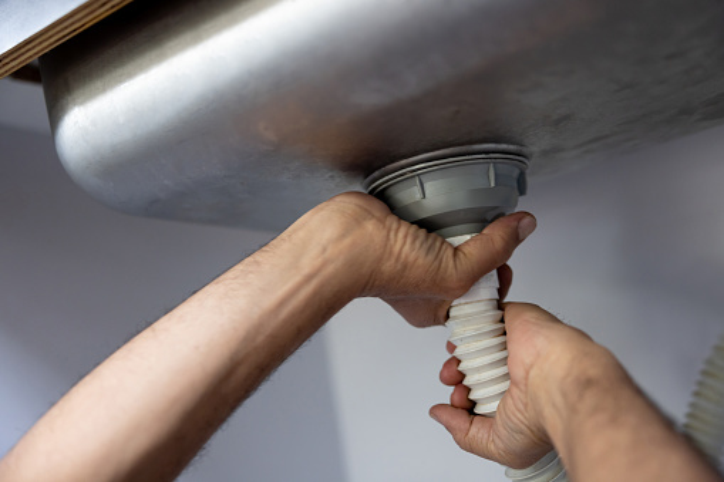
Lengthwise, the gray plastic drain fitting comes in at around 11.0 cm.
